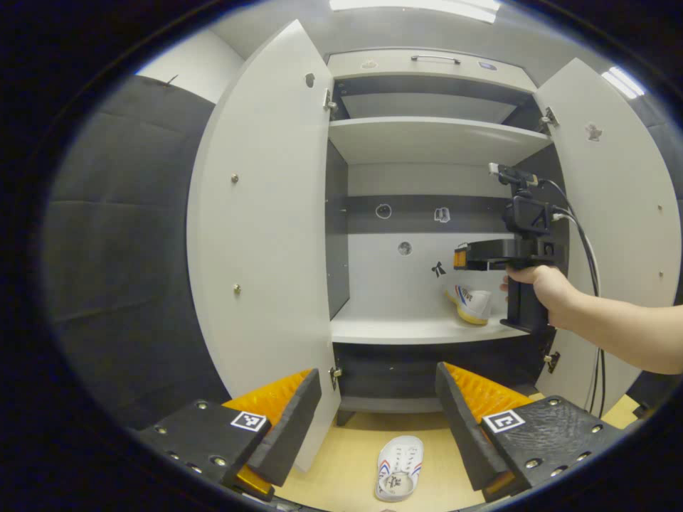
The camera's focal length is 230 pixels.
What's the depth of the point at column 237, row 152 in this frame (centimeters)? ~9.4 cm.
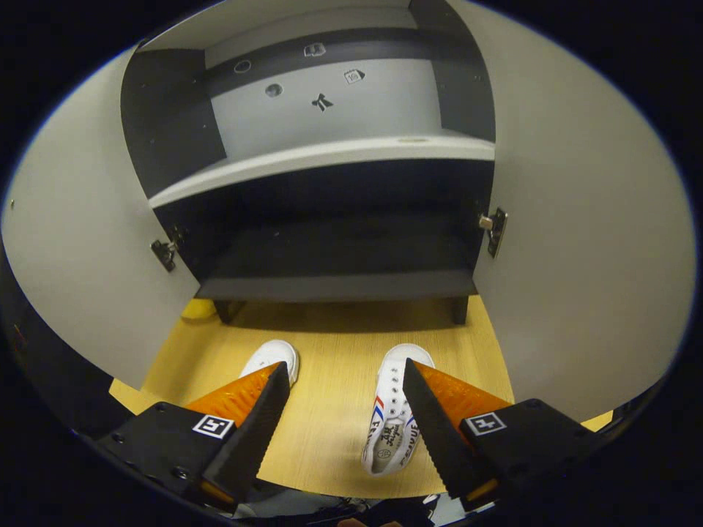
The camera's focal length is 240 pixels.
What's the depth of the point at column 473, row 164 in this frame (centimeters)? ~22.6 cm.
